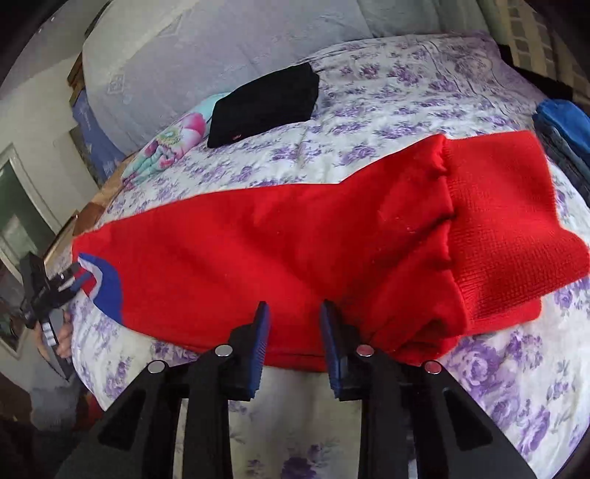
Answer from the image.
Q1. please estimate depth for the spot at pixel (457,368)
Answer in centimeters.
A1. 6.8 centimetres

Q2. please estimate depth for the spot at pixel (172,336)
Answer in centimeters.
A2. 13.3 centimetres

Q3. please estimate depth for the spot at pixel (337,437)
Answer in centimeters.
A3. 6.9 centimetres

Q4. please estimate depth for the spot at pixel (260,175)
Answer in centimeters.
A4. 26.5 centimetres

Q5. please estimate depth for the spot at pixel (375,63)
Answer in centimeters.
A5. 42.2 centimetres

Q6. please estimate depth for the spot at pixel (283,335)
Answer in centimeters.
A6. 11.0 centimetres

Q7. Report the depth value at the spot at pixel (412,87). Answer in centimeters.
A7. 37.5 centimetres

Q8. The spot at pixel (457,368) is how far from the spot at pixel (172,336), in centimeters?
A8. 16.7 centimetres

